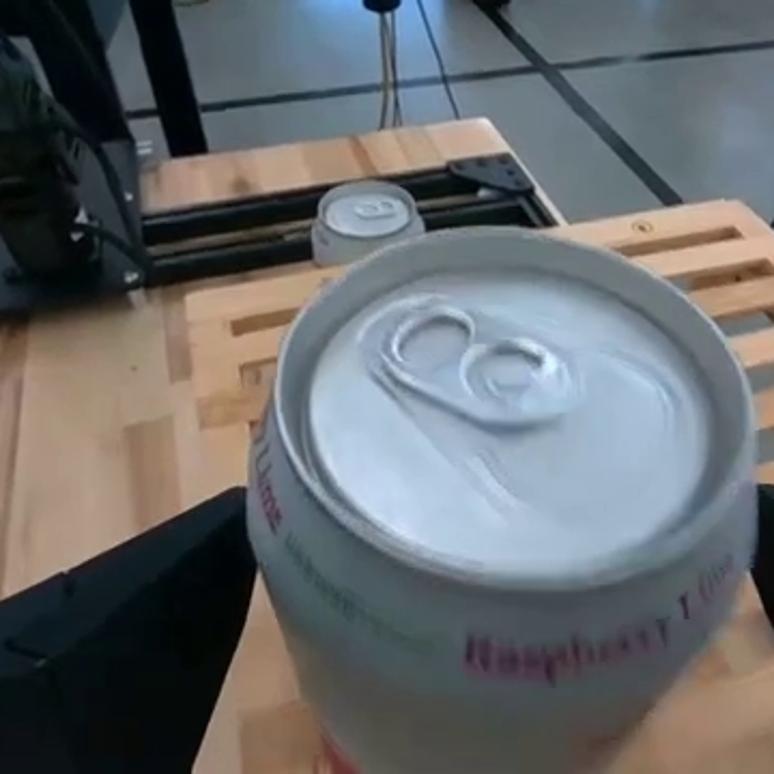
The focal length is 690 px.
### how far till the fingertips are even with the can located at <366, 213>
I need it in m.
0.312m.

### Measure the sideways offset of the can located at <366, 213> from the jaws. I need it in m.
Left by 0.054m.

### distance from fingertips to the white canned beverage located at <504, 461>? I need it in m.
0.031m.

